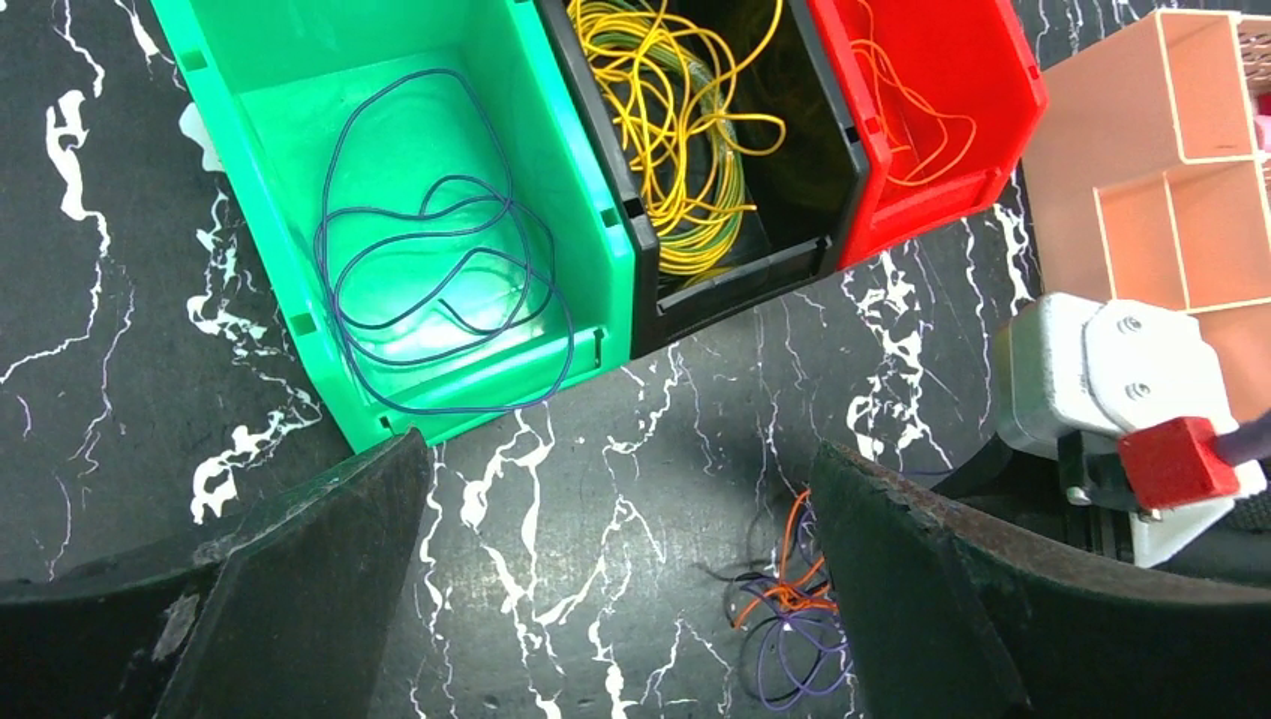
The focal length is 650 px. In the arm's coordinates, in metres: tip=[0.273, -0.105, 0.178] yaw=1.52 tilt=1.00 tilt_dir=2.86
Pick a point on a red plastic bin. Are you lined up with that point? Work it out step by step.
Red plastic bin: at (955, 44)
Spot straight below the gripper: (500, 432)
Gap right in the picture ≈ 0.228 m
Gap up in the picture ≈ 0.206 m
Picture right, in the arm's axes = (cos(yaw), sin(yaw)) = (cos(1.52), sin(1.52)) = (0.051, 0.999)
Picture up, in the arm's axes = (-sin(yaw), cos(yaw)) = (-0.999, 0.051)
Move = gap right × picture right + gap up × picture up = 0.228 × (0.051, 0.999) + 0.206 × (-0.999, 0.051) = (-0.194, 0.238) m
Goal = tip + move = (0.273, -0.105) + (-0.194, 0.238) = (0.079, 0.133) m
Length of the move = √((-0.194)² + 0.238²) = 0.307 m
Lined up (within 0.02 m)? 0.307 ≥ 0.02, so no
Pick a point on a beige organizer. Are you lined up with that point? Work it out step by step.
Beige organizer: at (1145, 165)
Spot straight below the gripper: (500, 432)
Gap right in the picture ≈ 0.339 m
Gap up in the picture ≈ 0.146 m
Picture right, in the arm's axes = (cos(yaw), sin(yaw)) = (cos(1.52), sin(1.52)) = (0.051, 0.999)
Picture up, in the arm's axes = (-sin(yaw), cos(yaw)) = (-0.999, 0.051)
Move = gap right × picture right + gap up × picture up = 0.339 × (0.051, 0.999) + 0.146 × (-0.999, 0.051) = (-0.129, 0.346) m
Goal = tip + move = (0.273, -0.105) + (-0.129, 0.346) = (0.144, 0.241) m
Length of the move = √((-0.129)² + 0.346²) = 0.369 m
Lined up (within 0.02 m)? 0.369 ≥ 0.02, so no
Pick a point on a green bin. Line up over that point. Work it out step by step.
Green bin: at (284, 60)
Spot straight below the gripper: (500, 432)
Gap right in the picture ≈ -0.096 m
Gap up in the picture ≈ 0.152 m
Picture right, in the arm's axes = (cos(yaw), sin(yaw)) = (cos(1.52), sin(1.52)) = (0.051, 0.999)
Picture up, in the arm's axes = (-sin(yaw), cos(yaw)) = (-0.999, 0.051)
Move = gap right × picture right + gap up × picture up = -0.096 × (0.051, 0.999) + 0.152 × (-0.999, 0.051) = (-0.157, -0.088) m
Goal = tip + move = (0.273, -0.105) + (-0.157, -0.088) = (0.116, -0.193) m
Length of the move = √((-0.157)² + (-0.088)²) = 0.180 m
Lined up already (within 0.02 m)? 0.180 ≥ 0.02, so no
